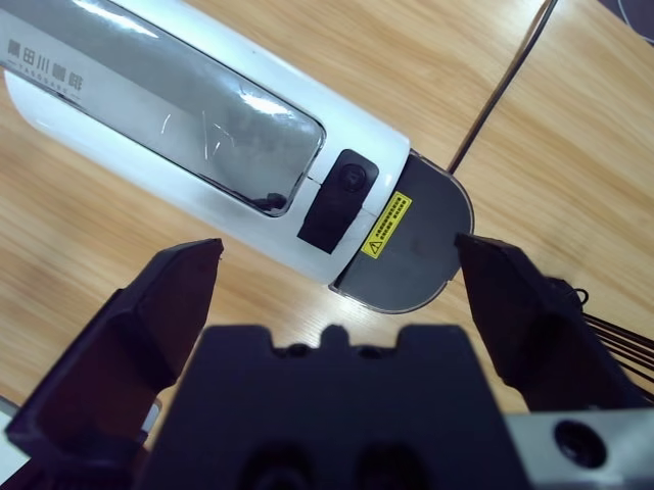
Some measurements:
Q1. distance from camera to the point at (27, 77)? Roughly is fine. Reply in plain English.
A1. The point at (27, 77) appears at a camera distance of 13 cm.

Q2. Judge whether the point at (377, 205) lies more than 10 cm away from the camera.
A2. yes

Q3. Report the point-to-point distance between the point at (377, 205) and the point at (192, 77). Roughly is fine. Reply in plain English.
A3. Taking depth into account, the point at (377, 205) and the point at (192, 77) are 10 cm apart.

Q4. Okay, the point at (77, 131) versus the point at (511, 277): which one's closer to the camera? Reply in plain English.
A4. Comparing the point at (77, 131) with the point at (511, 277), the nearer to the camera is the point at (511, 277).

Q5. closer to camera: the point at (232, 49) or the point at (467, 22)? Reply in plain English.
A5. Of the point at (232, 49) and the point at (467, 22), the lower depth value goes to the point at (232, 49).

Q6. Calculate the distance from the point at (511, 277) to the point at (232, 49). Roughly is fine. Reply in plain English.
A6. Measured point to point, the point at (511, 277) and the point at (232, 49) are 15 cm apart.

